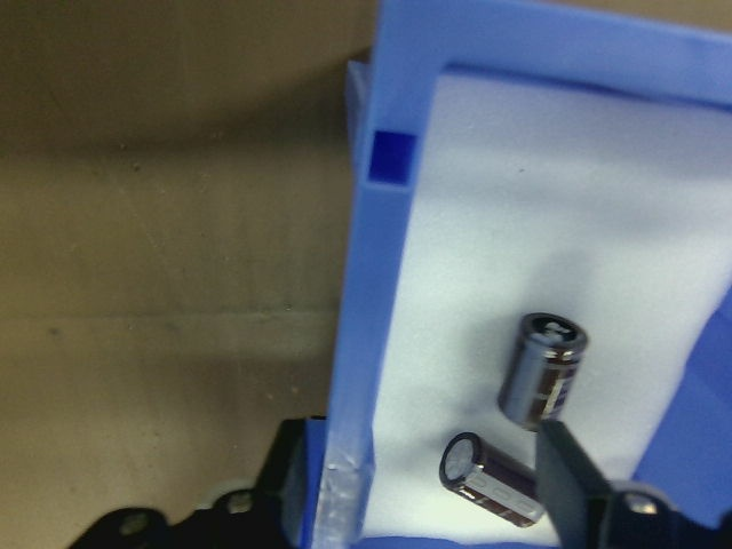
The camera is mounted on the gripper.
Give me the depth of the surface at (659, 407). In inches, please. 11.4 in.
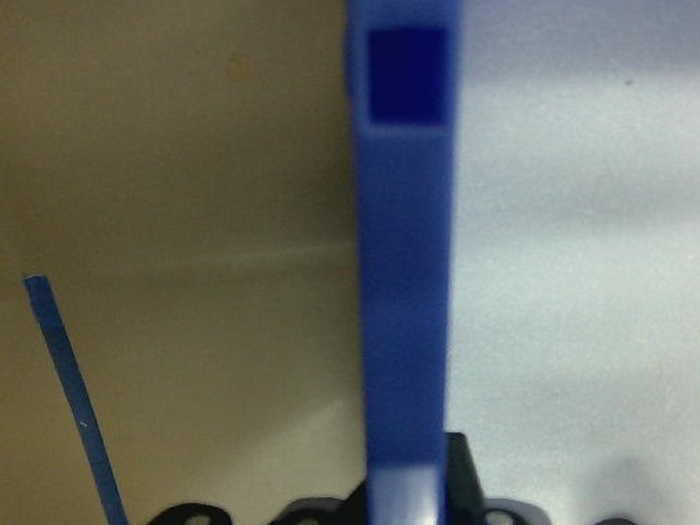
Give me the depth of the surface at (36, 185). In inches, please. 9.0 in.
